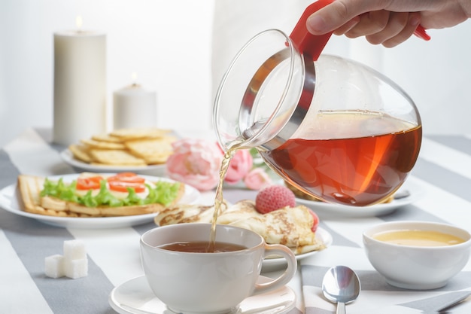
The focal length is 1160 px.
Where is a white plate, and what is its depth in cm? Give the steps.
Location: (366, 210)
Opposite edges: (297, 202), (423, 193)
Span in pixels = √((423 - 297)² + (202 - 193)²) = 126 px
Actual span ≈ 14.1 cm
Depth = focal length × actual span / span in pixels = 1160 × 14.1 / 126 = 129.8 cm
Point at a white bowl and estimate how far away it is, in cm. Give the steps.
Location: (417, 257)
Opposite edges: (366, 253), (469, 259)
Span in pixels = √((469 - 366)² + (259 - 253)²) = 103 px
Actual span ≈ 9.3 cm
Depth = focal length × actual span / span in pixels = 1160 × 9.3 / 103 = 104.7 cm
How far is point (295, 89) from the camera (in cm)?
92.9
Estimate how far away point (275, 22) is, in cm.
213.2
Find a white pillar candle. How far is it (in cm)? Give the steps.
Location: (80, 86)
Opposite edges: (77, 141), (81, 32)
Span in pixels = √((81 - 77)² + (141 - 32)²) = 109 px
Actual span ≈ 16.4 cm
Depth = focal length × actual span / span in pixels = 1160 × 16.4 / 109 = 174.5 cm
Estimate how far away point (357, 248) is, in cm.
118.0
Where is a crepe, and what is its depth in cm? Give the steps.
Location: (253, 221)
Opposite edges: (160, 211), (323, 243)
Span in pixels = √((323 - 160)² + (243 - 211)²) = 166 px
Actual span ≈ 16.4 cm
Depth = focal length × actual span / span in pixels = 1160 × 16.4 / 166 = 114.6 cm
